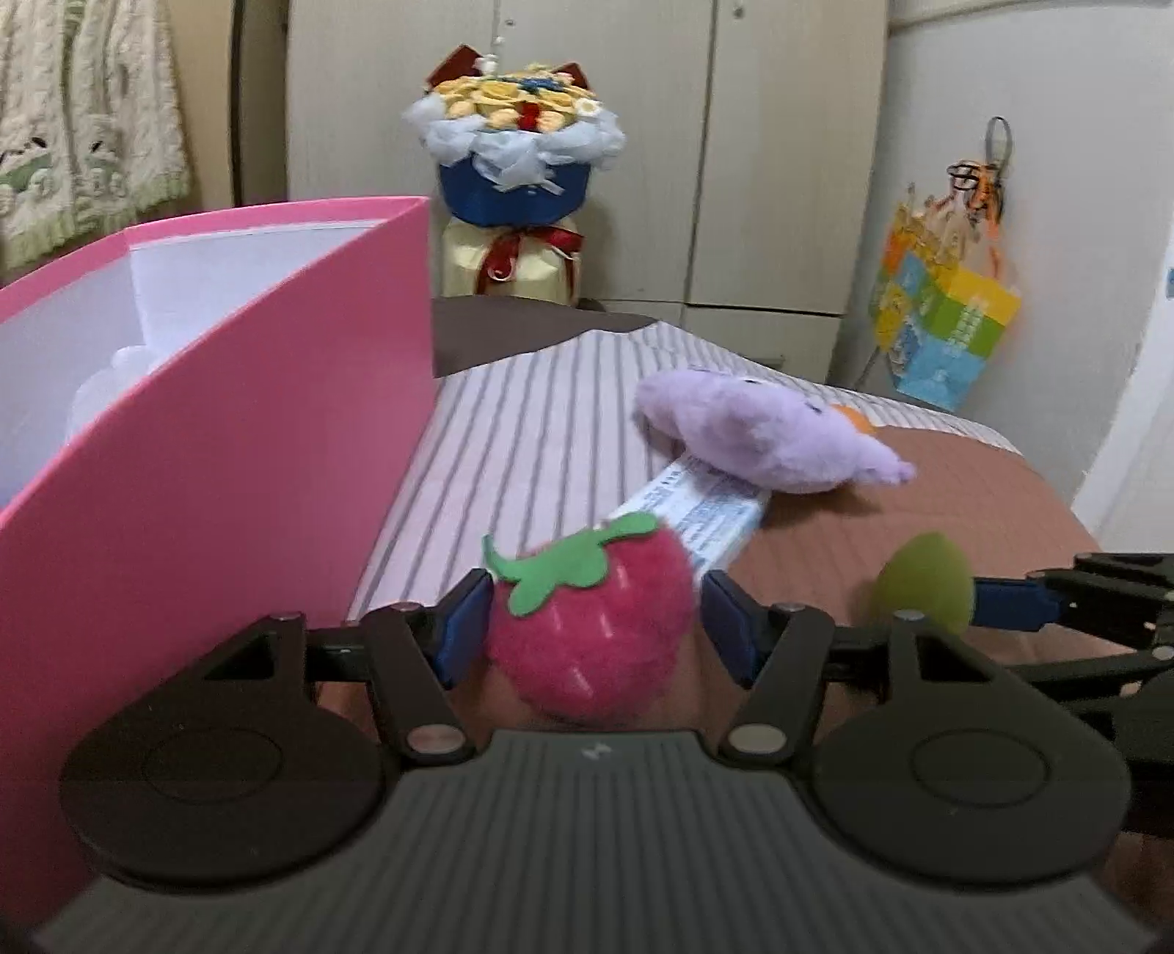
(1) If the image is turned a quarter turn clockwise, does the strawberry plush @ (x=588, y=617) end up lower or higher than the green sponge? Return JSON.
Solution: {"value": "higher"}
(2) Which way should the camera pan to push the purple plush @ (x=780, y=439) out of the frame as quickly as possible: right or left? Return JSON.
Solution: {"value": "left"}
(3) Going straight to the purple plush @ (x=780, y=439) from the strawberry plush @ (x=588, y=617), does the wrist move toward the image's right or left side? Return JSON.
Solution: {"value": "right"}
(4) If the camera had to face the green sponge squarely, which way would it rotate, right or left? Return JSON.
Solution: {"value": "right"}
